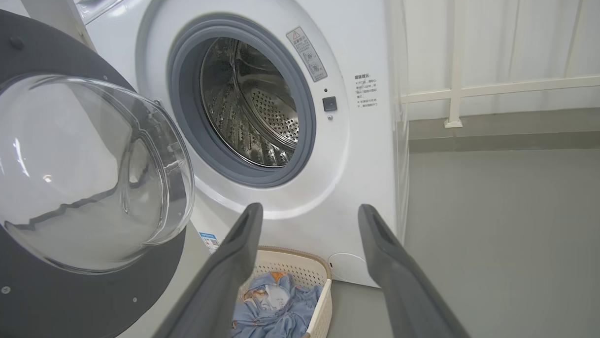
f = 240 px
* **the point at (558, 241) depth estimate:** 553 mm.
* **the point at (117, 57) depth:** 487 mm.
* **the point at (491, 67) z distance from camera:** 938 mm.
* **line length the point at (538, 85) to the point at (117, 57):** 1315 mm.
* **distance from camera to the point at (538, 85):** 867 mm.
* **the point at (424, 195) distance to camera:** 823 mm.
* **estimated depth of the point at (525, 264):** 528 mm.
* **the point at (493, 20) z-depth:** 862 mm.
